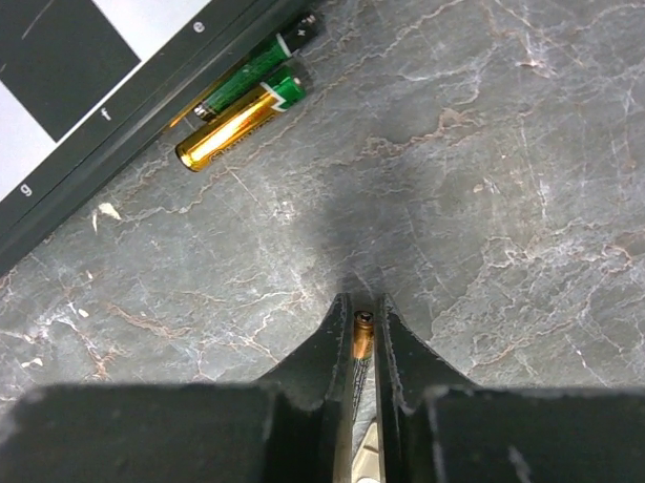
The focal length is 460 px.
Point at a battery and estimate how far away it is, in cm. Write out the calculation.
Position in the image: (278, 92)
Opposite edges: (182, 162), (297, 79)
Size in the image = √((297 − 182)² + (162 − 79)²) = 142 px
Real size ≈ 4.2 cm
Distance from the camera = focal length × real size / size in the image = 460 × 4.2 / 142 = 13.6 cm
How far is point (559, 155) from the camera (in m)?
0.134
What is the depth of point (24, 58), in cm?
11.9
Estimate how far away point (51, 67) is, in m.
0.119
